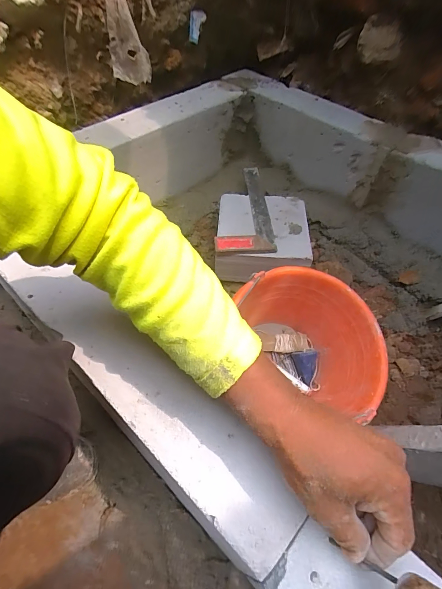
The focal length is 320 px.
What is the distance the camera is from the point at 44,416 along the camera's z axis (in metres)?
0.182

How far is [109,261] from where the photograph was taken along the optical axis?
9.29 inches

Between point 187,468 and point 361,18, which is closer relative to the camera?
point 187,468

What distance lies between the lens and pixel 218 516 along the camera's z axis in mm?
260

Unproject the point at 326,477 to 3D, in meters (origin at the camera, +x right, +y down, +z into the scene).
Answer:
(0.069, 0.120, 0.210)

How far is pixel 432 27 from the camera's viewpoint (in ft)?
2.110

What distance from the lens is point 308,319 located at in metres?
0.595

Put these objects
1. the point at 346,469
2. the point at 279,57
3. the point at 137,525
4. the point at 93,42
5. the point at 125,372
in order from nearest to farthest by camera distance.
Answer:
the point at 346,469
the point at 125,372
the point at 137,525
the point at 93,42
the point at 279,57

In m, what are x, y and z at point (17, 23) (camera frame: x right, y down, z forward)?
(-0.335, -0.444, 0.527)

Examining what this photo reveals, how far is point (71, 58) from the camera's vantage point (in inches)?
24.95

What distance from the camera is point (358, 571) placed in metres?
0.243

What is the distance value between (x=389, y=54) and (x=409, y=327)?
597 mm

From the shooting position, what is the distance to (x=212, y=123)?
73.4 cm

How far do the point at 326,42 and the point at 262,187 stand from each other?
13.48 inches

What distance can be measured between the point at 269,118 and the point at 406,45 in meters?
0.310

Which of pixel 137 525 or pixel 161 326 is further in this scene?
pixel 137 525

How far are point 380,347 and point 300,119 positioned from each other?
0.568m

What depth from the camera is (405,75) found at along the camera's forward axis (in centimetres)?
73.0

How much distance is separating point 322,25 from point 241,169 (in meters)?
0.347

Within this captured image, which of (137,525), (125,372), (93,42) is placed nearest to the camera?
(125,372)

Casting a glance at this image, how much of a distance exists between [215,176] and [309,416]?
77.3 centimetres

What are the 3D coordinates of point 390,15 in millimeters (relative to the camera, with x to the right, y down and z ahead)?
(356, -589, 677)

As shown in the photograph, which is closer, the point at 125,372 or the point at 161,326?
the point at 161,326
